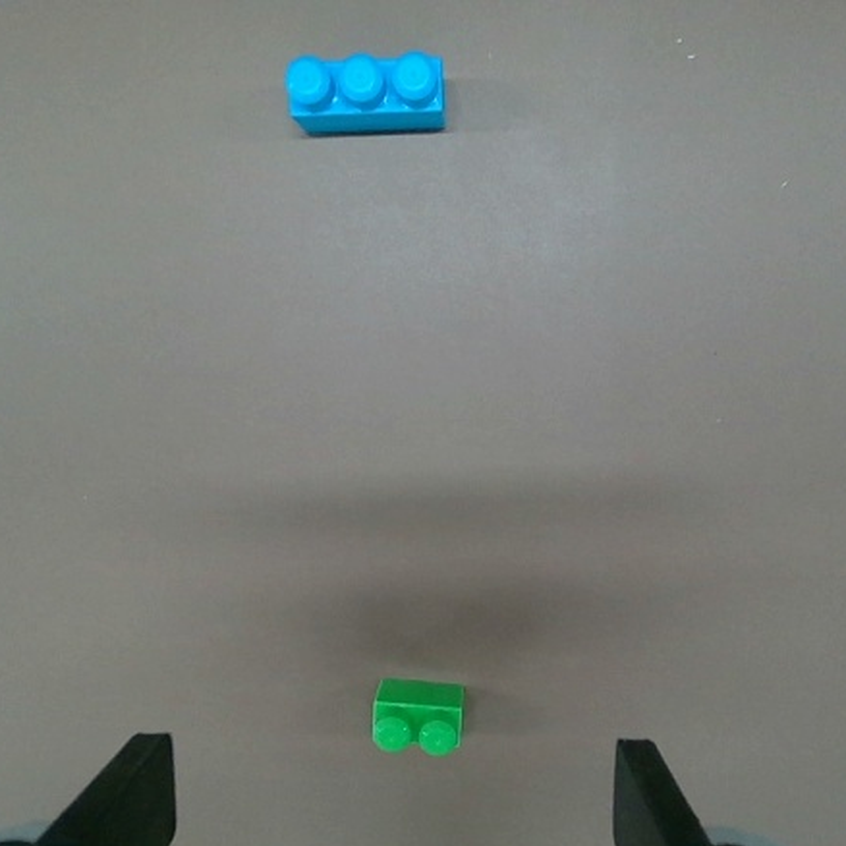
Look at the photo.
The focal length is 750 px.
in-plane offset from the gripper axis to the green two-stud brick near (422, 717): left 6 millimetres, then down 138 millimetres
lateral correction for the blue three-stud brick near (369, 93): left
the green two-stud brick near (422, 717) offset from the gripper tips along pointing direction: 342 millimetres
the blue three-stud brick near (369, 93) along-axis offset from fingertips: 308 millimetres
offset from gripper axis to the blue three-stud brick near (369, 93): left 35 millimetres, then up 264 millimetres
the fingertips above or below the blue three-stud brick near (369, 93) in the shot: below
